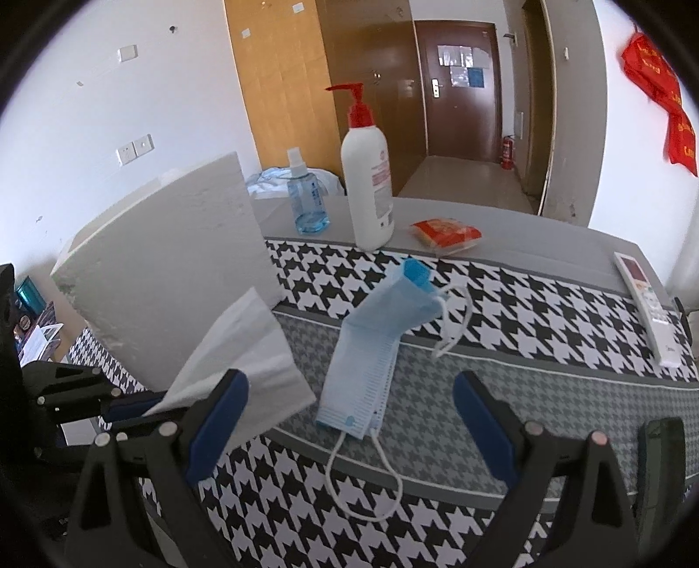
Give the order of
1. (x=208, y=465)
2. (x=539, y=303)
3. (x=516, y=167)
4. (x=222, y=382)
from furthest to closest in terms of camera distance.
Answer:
(x=516, y=167), (x=539, y=303), (x=222, y=382), (x=208, y=465)

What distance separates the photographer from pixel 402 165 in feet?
7.501

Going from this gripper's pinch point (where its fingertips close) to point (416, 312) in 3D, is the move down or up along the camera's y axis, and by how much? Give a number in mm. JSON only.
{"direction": "up", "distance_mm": 27}

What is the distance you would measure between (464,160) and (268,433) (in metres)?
3.800

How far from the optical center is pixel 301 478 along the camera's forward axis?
146 mm

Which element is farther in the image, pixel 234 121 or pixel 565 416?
pixel 234 121

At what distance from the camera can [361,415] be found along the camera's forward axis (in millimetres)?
168

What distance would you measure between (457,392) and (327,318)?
164 millimetres

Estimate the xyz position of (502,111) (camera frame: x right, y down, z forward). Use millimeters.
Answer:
(1921, -2347, 2349)

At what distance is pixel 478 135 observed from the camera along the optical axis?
107.75 inches

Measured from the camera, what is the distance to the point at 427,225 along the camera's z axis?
0.313 meters

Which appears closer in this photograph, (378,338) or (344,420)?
(344,420)

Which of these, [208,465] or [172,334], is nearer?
[208,465]

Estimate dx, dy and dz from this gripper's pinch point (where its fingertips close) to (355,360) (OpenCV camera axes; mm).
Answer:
(3, 9, 63)

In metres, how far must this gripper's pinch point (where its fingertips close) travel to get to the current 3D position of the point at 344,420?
0.056

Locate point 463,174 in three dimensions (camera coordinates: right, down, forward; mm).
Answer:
(1282, -1393, 2604)

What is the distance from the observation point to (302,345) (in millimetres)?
233

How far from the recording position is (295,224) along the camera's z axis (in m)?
0.417

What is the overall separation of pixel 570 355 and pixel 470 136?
12.041 feet

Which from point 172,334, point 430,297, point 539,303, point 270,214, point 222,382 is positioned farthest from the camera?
point 270,214

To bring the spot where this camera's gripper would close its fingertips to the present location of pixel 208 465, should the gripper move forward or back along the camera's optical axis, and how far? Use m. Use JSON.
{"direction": "back", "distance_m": 0.063}

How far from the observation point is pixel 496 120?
2.481m

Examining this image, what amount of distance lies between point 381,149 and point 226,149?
138.0 centimetres

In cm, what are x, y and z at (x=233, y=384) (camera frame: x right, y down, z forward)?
(-4.6, 3.5, 9.6)

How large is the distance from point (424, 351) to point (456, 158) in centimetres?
375.4

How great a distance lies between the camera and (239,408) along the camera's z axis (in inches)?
3.81

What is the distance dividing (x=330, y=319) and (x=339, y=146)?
1276mm
